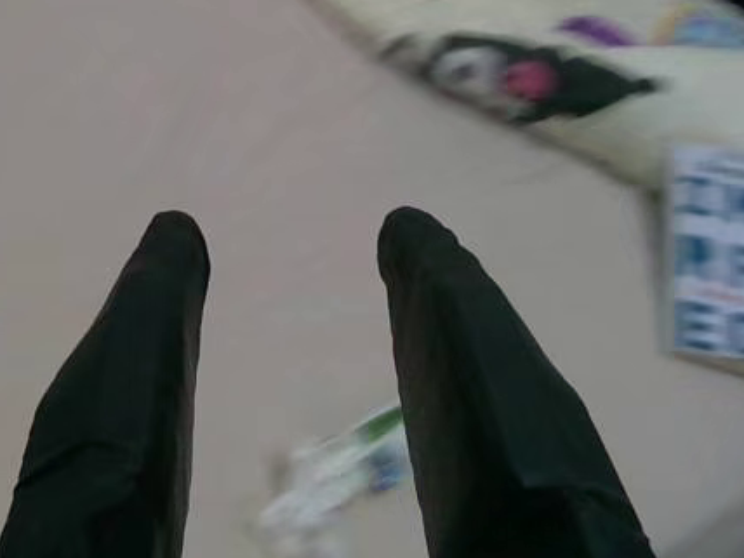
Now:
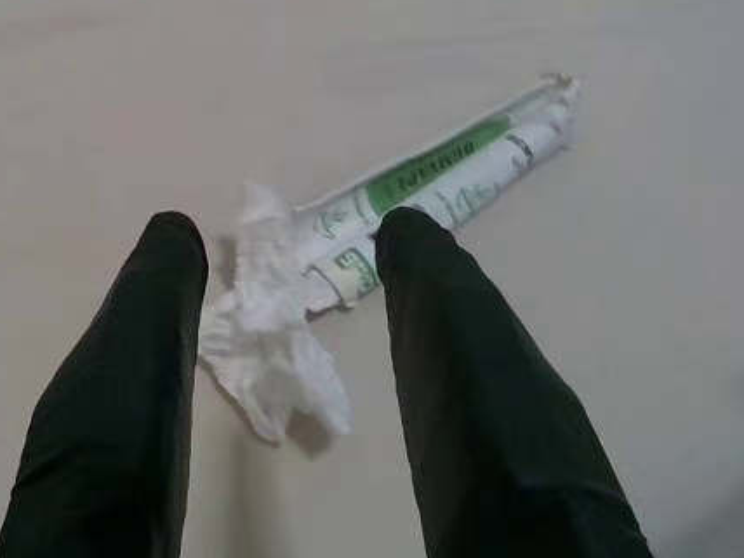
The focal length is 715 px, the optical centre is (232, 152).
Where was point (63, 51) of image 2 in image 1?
hidden
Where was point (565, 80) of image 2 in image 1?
hidden
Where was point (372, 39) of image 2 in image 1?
[364, 314]
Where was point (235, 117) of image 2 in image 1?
[283, 371]
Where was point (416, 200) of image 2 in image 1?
[389, 437]
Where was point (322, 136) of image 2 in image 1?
[335, 387]
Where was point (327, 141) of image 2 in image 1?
[338, 391]
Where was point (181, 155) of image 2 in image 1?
[253, 398]
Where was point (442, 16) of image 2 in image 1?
hidden
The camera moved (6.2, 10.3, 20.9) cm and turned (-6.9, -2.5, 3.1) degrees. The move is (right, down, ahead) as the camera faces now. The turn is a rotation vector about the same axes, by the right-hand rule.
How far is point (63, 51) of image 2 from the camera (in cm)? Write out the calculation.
Match in image 1: hidden, so can't triangulate
Estimated depth ≈ 32.1 cm
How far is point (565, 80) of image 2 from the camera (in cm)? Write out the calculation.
Match in image 1: hidden, so can't triangulate
Estimated depth ≈ 29.1 cm
